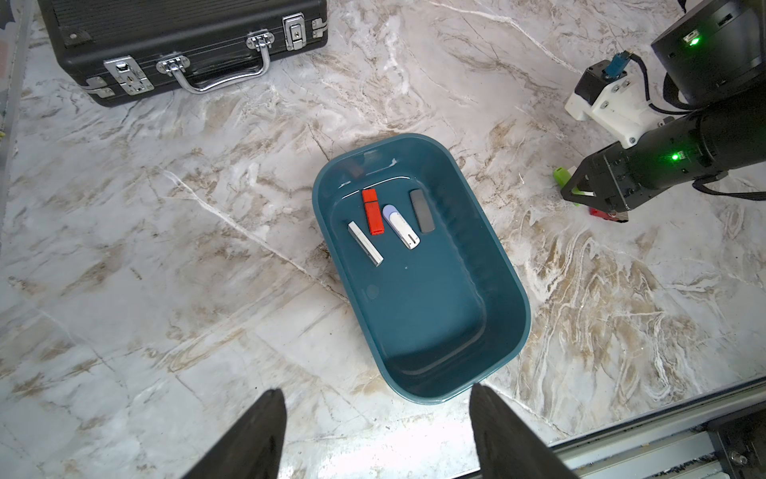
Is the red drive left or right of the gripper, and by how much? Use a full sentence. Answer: In the left-right direction, the red drive is displaced from the claw by 0.5 inches left.
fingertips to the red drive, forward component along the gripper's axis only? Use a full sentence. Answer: In the gripper's forward direction, the gap from the tips to the red drive measures 10.1 inches.
